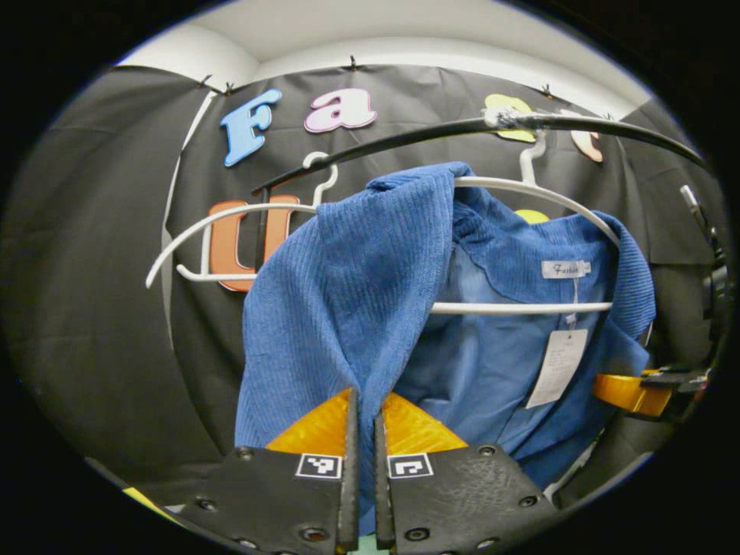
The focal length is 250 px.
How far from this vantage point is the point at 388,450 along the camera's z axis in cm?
6.7

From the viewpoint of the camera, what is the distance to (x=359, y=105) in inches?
21.78

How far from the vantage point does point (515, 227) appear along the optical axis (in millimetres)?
159

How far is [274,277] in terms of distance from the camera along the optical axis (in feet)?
0.476

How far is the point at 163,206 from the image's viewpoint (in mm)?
539

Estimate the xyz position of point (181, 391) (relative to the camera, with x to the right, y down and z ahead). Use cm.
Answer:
(-67.2, 45.8, 59.0)

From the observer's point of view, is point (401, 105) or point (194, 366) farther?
point (194, 366)

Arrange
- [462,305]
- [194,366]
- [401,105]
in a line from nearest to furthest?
1. [462,305]
2. [401,105]
3. [194,366]

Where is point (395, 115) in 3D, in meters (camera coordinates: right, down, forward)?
(0.073, -0.521, 0.551)

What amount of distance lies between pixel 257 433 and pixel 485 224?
0.216 metres

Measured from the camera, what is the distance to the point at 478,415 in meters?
0.149

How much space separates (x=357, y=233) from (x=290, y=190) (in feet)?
1.845

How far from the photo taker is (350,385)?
0.121 metres

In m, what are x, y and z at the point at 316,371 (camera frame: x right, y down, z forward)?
(-0.032, 0.063, 0.133)

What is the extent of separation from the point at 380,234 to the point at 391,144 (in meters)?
0.142

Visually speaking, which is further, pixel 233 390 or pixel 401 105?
pixel 233 390

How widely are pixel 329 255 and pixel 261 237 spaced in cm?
33.3

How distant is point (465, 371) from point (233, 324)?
66.9cm

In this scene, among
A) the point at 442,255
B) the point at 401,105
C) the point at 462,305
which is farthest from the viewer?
the point at 401,105

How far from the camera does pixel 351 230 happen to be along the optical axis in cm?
13.2

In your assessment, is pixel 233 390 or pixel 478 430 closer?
pixel 478 430

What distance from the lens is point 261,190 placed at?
1.271ft

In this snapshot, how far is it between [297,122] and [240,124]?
8.38 inches
